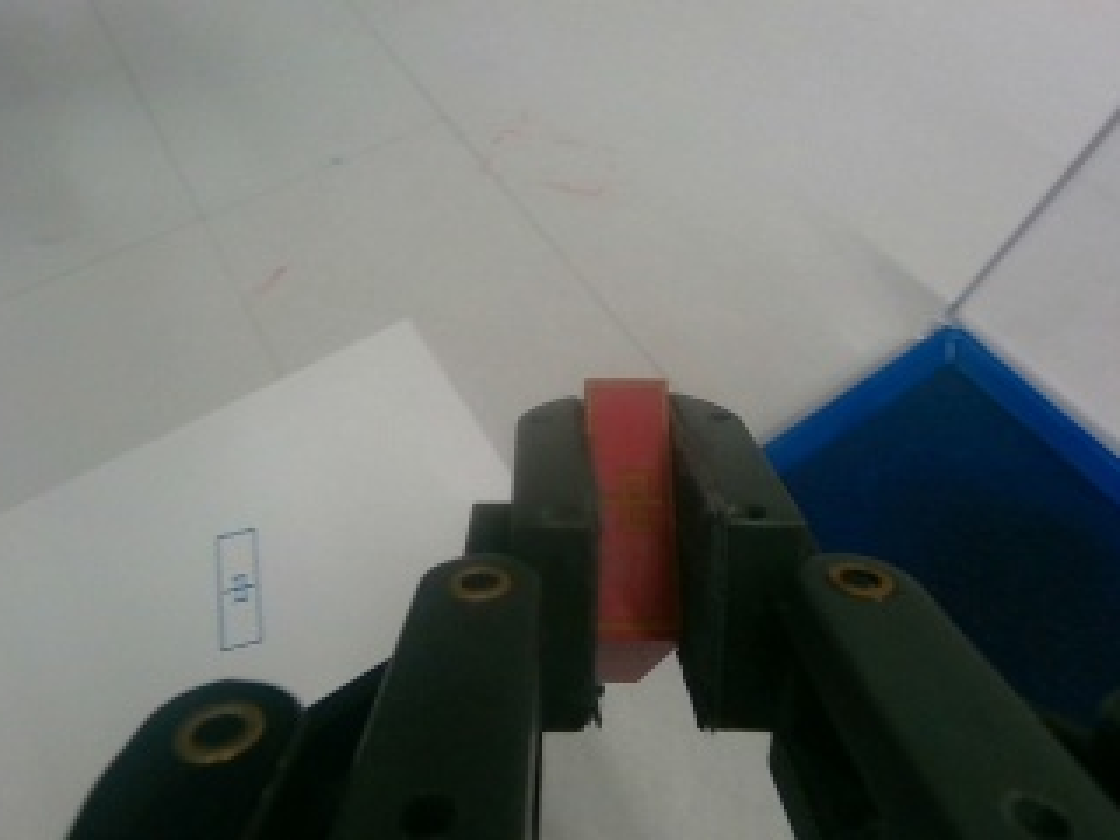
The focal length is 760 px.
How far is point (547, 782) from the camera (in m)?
0.160
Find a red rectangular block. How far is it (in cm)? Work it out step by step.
Position in the image: (624, 404)
Endpoints: (625, 378), (641, 675)
Span in pixels = sqrt((641 - 625)^2 + (675 - 378)^2) = 297 px
Real span: about 4.0 cm
Distance = focal length * real span / span in pixels = 760 * 4.0 / 297 = 10.2 cm
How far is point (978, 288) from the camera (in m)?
0.226
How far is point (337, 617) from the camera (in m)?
0.181
